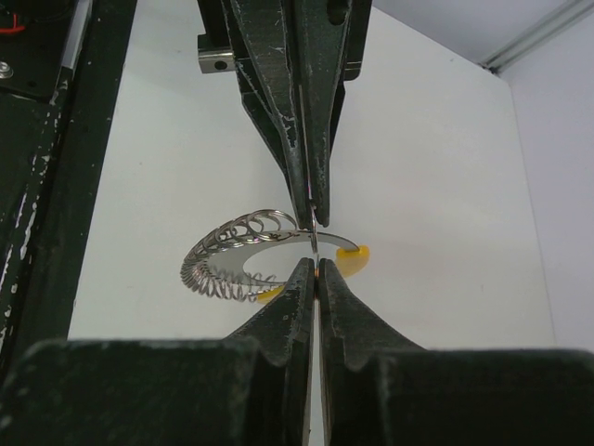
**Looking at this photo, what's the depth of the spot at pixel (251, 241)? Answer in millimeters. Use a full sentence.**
Seen from the camera, the spot at pixel (251, 241) lies at a depth of 181 millimeters.

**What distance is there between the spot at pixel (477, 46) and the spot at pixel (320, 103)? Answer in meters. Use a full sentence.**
The distance from the spot at pixel (477, 46) to the spot at pixel (320, 103) is 0.82 meters.

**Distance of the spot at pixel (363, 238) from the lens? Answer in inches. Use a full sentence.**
In camera coordinates, the spot at pixel (363, 238) has a depth of 20 inches.

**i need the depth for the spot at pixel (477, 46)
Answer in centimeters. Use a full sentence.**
From where the picture was taken, the spot at pixel (477, 46) is about 81 centimeters away.

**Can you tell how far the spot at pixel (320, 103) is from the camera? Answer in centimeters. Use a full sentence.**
In camera coordinates, the spot at pixel (320, 103) has a depth of 15 centimeters.

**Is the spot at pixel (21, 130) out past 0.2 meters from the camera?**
yep

